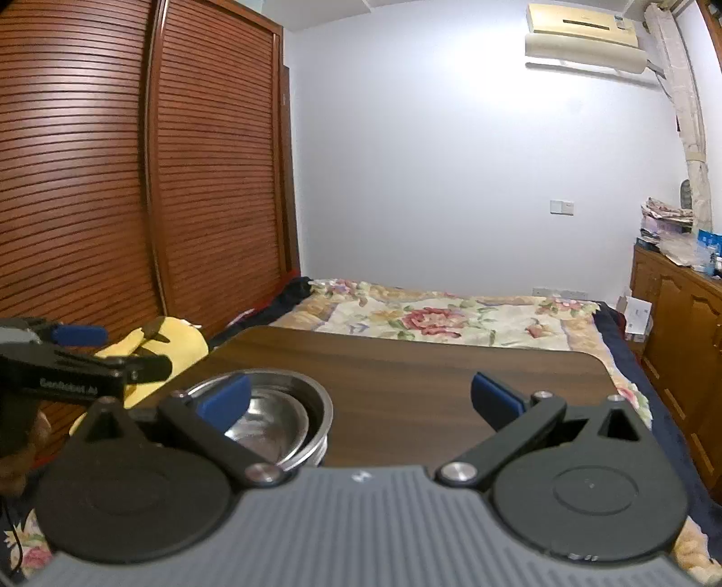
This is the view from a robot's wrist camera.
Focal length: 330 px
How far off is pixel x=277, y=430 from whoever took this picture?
about 0.31 m
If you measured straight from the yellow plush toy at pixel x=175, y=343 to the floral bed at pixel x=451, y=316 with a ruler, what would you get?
about 1.07 m
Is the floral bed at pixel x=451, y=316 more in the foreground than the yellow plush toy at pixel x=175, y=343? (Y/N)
N
